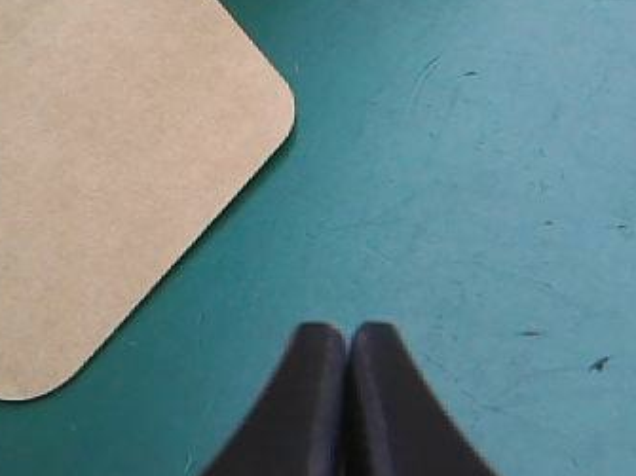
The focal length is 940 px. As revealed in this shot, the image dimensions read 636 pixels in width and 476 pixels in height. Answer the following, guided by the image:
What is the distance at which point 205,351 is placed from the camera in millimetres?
260

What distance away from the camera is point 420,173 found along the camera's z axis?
0.28 metres

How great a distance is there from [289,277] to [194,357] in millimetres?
34

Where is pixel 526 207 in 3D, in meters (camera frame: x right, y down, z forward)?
(0.061, -0.009, 0.272)

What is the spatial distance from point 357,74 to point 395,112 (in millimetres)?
20

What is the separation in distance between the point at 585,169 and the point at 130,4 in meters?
0.16

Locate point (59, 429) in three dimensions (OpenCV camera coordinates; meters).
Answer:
(-0.067, 0.049, 0.253)

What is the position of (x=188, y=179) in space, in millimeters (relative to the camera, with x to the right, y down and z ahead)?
(-39, -18, 285)

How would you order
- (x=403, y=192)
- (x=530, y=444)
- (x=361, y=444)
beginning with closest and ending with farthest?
1. (x=361, y=444)
2. (x=530, y=444)
3. (x=403, y=192)

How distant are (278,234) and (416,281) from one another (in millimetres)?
43

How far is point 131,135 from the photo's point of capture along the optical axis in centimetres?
29.4

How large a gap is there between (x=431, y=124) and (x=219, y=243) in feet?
0.25

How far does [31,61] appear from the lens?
31.1 centimetres

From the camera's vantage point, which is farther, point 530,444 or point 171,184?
point 171,184

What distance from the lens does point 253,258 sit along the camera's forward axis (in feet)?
0.89

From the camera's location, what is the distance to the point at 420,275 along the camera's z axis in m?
0.27

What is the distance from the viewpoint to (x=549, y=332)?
254 mm

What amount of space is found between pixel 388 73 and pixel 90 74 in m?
0.10

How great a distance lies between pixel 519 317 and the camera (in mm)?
257

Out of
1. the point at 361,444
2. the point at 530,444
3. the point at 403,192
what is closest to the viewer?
the point at 361,444

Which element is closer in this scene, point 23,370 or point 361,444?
point 361,444

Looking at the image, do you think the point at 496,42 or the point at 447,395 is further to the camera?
the point at 496,42

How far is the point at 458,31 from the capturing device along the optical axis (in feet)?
1.00
